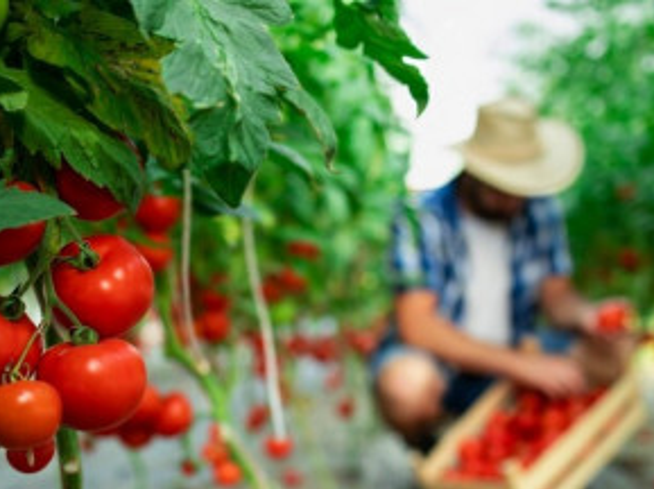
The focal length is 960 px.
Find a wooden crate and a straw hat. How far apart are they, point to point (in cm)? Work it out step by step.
Wooden crate: pixel (539, 478), depth ~ 202.4 cm
Straw hat: pixel (521, 150), depth ~ 244.4 cm
Offset in the image plane ~ 77.9 cm
Depth offset = 244.4 - 202.4 = 42.0 cm
Distance = sqrt(offset in the image plane**2 + depth offset**2) = sqrt(77.9**2 + 42.0**2) = 88.5 cm
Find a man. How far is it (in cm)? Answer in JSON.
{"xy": [489, 281], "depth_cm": 258.9}
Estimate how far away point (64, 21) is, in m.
0.871
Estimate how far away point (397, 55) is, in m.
0.920
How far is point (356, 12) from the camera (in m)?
0.924
